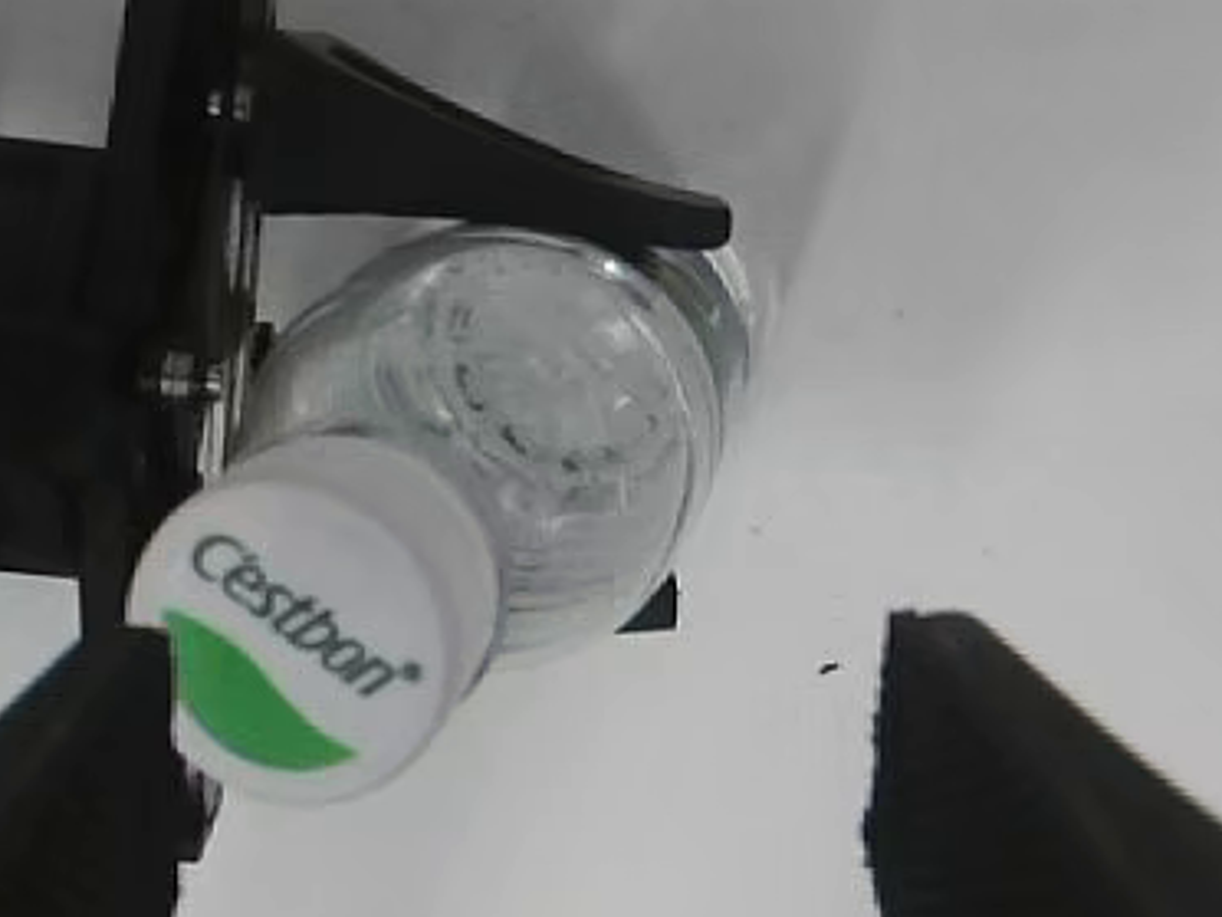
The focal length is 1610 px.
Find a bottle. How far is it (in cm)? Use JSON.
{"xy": [481, 438], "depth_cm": 19.0}
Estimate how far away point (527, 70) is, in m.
0.31
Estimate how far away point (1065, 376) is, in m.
0.29
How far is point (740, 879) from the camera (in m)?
0.33
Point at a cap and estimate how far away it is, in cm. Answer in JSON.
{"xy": [320, 593], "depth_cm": 13.4}
